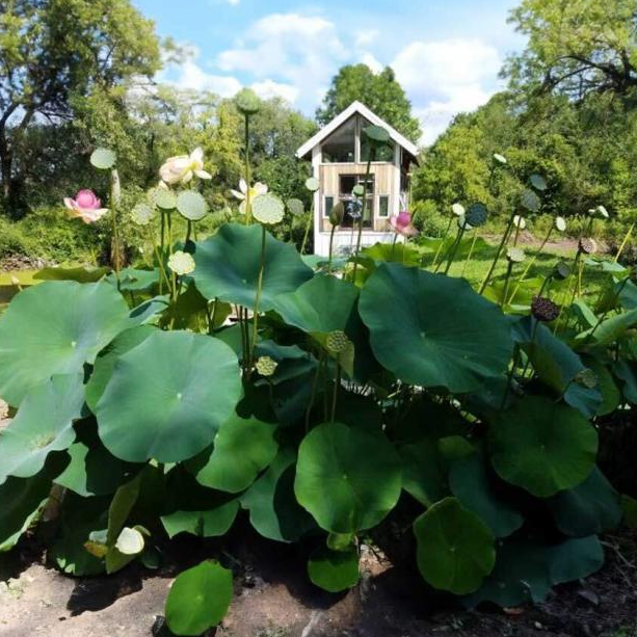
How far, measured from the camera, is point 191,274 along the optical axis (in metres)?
1.32

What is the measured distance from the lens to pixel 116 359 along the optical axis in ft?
3.96

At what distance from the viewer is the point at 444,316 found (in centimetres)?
129

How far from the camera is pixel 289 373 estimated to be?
4.58ft

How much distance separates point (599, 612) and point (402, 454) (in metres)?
0.49

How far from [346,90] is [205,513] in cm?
3420

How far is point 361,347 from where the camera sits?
4.18 feet

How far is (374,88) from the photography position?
32710 mm

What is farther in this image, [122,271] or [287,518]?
[122,271]

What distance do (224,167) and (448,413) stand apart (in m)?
19.1

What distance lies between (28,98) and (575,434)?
16.8m

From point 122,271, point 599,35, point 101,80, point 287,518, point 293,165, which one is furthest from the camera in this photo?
point 293,165

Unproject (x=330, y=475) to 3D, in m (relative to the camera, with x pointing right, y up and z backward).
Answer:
(0.02, -0.30, -1.16)

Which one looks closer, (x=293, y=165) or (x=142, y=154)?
(x=142, y=154)

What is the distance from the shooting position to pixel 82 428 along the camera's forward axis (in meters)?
1.30

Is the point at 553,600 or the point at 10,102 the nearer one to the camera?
the point at 553,600

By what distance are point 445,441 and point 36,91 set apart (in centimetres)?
1680

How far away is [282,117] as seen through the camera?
28.8 m

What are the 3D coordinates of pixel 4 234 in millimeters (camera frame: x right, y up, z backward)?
(-7171, 1928, -13624)

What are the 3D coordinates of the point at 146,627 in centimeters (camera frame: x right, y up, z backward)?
(-33, -59, -115)

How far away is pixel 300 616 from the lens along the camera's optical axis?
1.17 metres

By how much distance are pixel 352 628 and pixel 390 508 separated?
0.80 ft

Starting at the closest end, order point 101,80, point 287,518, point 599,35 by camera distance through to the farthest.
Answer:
point 287,518 → point 599,35 → point 101,80
